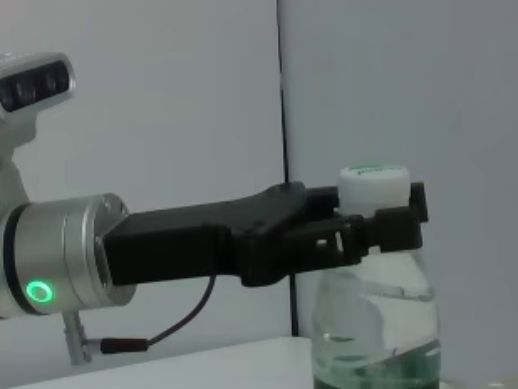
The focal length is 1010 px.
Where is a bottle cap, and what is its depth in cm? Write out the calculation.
Pixel: (369, 188)
Opposite edges: (339, 191), (409, 191)
Size in the image = 409 - 339 = 70 px
Actual size ≈ 3.3 cm
Distance from the camera = focal length · actual size / size in the image = 1010 · 3.3 / 70 = 47.6 cm
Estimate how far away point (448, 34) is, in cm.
78.7
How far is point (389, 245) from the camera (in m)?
0.469
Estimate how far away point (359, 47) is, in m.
0.891
